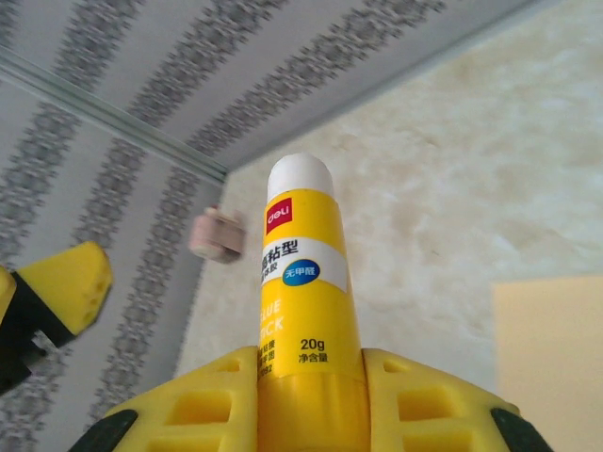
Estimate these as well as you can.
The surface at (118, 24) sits 22 in from the camera.
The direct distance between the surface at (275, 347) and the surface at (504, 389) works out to 11 in.
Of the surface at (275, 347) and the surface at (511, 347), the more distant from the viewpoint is the surface at (511, 347).
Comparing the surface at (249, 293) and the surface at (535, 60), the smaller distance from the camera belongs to the surface at (535, 60).
